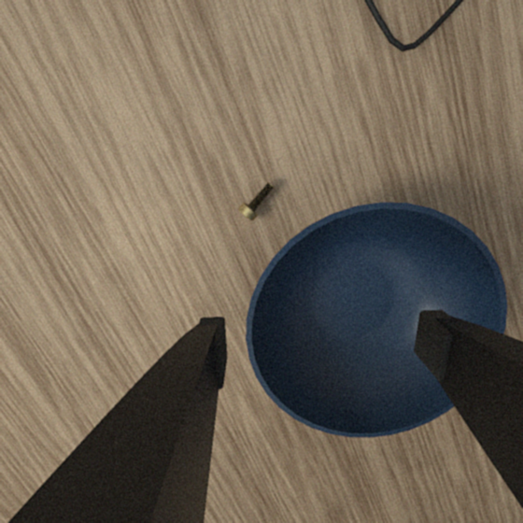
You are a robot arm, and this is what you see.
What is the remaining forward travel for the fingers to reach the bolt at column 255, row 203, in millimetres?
81 millimetres

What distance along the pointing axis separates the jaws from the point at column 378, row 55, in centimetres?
9.0 centimetres

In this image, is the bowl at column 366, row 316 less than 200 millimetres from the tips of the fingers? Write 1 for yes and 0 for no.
1

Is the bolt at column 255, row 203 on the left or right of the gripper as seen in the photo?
left

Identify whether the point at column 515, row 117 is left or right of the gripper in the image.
right

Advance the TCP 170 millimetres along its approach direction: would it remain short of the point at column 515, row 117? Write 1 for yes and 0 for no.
0

